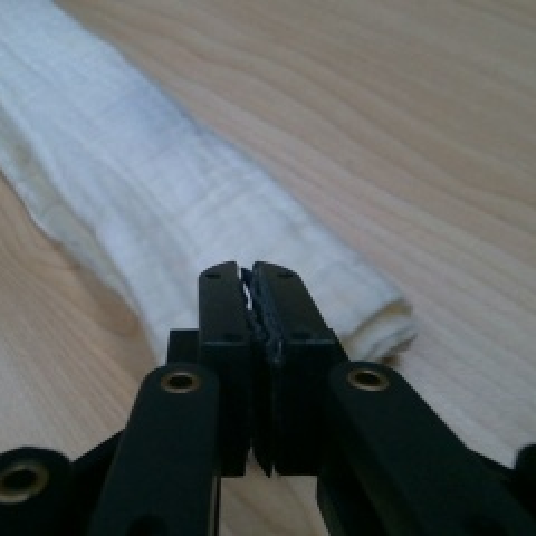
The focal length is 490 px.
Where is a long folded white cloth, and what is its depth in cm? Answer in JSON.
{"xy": [121, 168], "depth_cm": 17.0}
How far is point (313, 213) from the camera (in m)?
0.174
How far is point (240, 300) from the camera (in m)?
0.088
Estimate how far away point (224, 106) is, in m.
0.213
